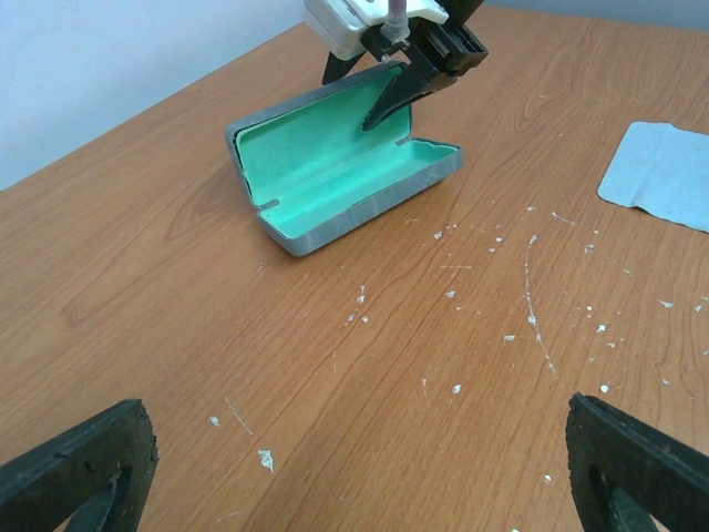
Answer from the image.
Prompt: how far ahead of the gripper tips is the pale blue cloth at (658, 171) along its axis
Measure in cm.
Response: 29.0cm from the fingertips.

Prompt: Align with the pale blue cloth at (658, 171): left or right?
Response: It's right for the pale blue cloth at (658, 171).

